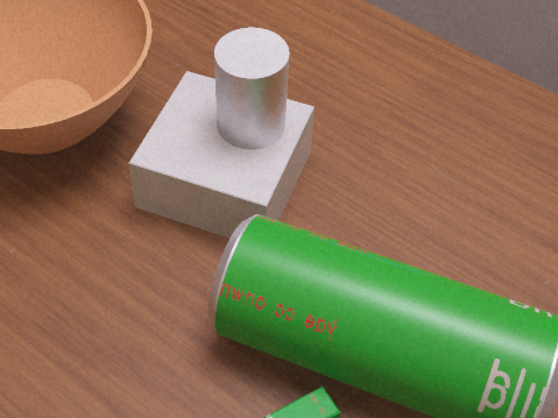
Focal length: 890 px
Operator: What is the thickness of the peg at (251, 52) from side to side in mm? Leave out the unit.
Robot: 33
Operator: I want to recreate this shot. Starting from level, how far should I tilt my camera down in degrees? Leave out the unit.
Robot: 53
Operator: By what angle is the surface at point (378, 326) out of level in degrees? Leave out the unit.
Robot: 33
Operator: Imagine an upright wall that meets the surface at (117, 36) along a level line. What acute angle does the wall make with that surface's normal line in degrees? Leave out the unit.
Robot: 58
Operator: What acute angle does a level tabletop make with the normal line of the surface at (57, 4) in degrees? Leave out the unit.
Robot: 29
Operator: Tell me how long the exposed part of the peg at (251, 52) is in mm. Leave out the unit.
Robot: 46
